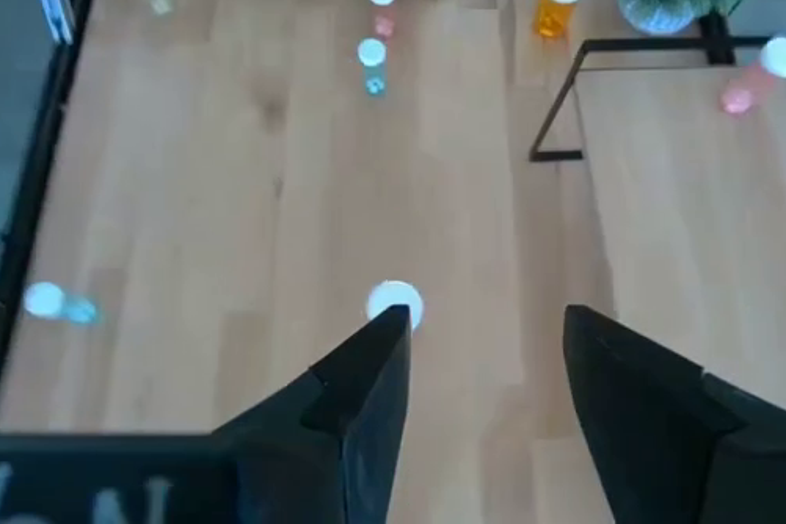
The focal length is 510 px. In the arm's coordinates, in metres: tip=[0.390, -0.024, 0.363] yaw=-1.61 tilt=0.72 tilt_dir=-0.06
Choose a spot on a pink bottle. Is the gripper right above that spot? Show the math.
Pink bottle: pixel (780, 61)
Going straight down, the gripper lands at: (437, 408)
Error right in the picture ≈ 0.224 m
Error up in the picture ≈ 0.212 m
Picture right, in the arm's axes = (cos(yaw), sin(yaw)) = (cos(-1.61), sin(-1.61)) = (-0.039, -0.999)
Picture up, in the arm's axes = (-sin(yaw), cos(yaw)) = (0.999, -0.039)
Move = error right × picture right + error up × picture up = 0.224 × (-0.039, -0.999) + 0.212 × (0.999, -0.039) = (0.203, -0.232) m
Target = tip + move = (0.390, -0.024) + (0.203, -0.232) = (0.593, -0.256) m
Distance to move = √(0.203² + (-0.232)²) = 0.308 m
Lined up (within 0.02 m)? 0.308 ≥ 0.02, so no
